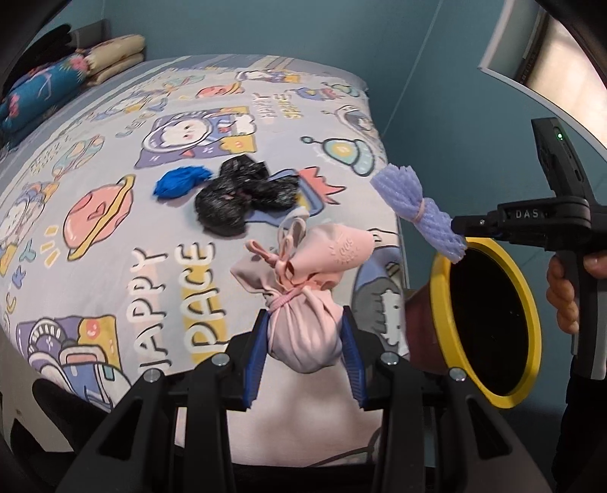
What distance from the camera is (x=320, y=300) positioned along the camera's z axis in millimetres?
111

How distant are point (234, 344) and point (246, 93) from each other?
74.8cm

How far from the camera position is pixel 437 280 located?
0.234 meters

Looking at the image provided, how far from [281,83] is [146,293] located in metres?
0.810

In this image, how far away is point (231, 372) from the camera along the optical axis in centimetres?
7.3

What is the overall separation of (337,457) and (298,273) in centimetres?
21.2

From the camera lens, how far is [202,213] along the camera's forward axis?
26.2cm

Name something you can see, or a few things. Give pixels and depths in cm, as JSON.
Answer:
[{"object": "bed", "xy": [114, 265], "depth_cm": 22.4}]

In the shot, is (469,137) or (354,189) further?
(469,137)

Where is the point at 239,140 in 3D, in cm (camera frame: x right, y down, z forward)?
(-13.1, -23.7, 41.8)

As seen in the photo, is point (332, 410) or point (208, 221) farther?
point (208, 221)

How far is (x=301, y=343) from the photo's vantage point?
0.104 m

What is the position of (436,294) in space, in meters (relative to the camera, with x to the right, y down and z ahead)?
(0.146, 0.040, 0.226)

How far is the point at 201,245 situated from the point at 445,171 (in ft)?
2.964

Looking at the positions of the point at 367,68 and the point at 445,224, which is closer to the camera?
the point at 445,224

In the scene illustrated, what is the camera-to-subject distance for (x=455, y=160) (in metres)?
0.691

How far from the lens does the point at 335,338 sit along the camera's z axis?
0.353 ft

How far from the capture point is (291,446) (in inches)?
6.73
